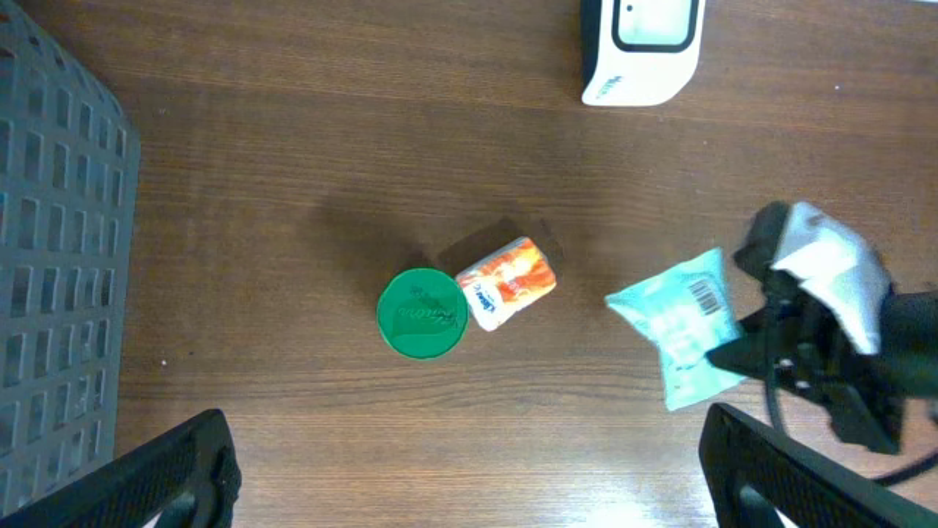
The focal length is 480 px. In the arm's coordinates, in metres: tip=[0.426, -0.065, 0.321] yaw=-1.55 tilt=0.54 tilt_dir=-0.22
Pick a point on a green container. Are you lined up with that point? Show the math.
Green container: at (421, 302)
Going straight down, the gripper lands at: (420, 334)
Offset right in the image ≈ 0.000 m
Offset up in the image ≈ 0.023 m
Image right, in the arm's axes = (cos(yaw), sin(yaw)) = (cos(-1.55), sin(-1.55)) = (0.021, -1.000)
Image up, in the arm's axes = (-sin(yaw), cos(yaw)) = (1.000, 0.021)
Move = offset right × image right + offset up × image up = 0.000 × (0.021, -1.000) + 0.023 × (1.000, 0.021) = (0.023, 0.000) m
Goal = tip + move = (0.426, -0.065) + (0.023, 0.000) = (0.449, -0.065) m
Distance to move = √(0.023² + 0.000²) = 0.023 m
Lined up (within 0.02 m)? 0.023 ≥ 0.02, so no
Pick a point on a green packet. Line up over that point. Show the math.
Green packet: at (676, 307)
Going straight down, the gripper lands at: (420, 334)
Offset right in the image ≈ 0.179 m
Offset up in the image ≈ 0.020 m
Image right, in the arm's axes = (cos(yaw), sin(yaw)) = (cos(-1.55), sin(-1.55)) = (0.021, -1.000)
Image up, in the arm's axes = (-sin(yaw), cos(yaw)) = (1.000, 0.021)
Move = offset right × image right + offset up × image up = 0.179 × (0.021, -1.000) + 0.020 × (1.000, 0.021) = (0.024, -0.179) m
Goal = tip + move = (0.426, -0.065) + (0.024, -0.179) = (0.450, -0.244) m
Distance to move = √(0.024² + (-0.179)²) = 0.181 m
Lined up before moving (within 0.02 m)? 0.181 ≥ 0.02, so no
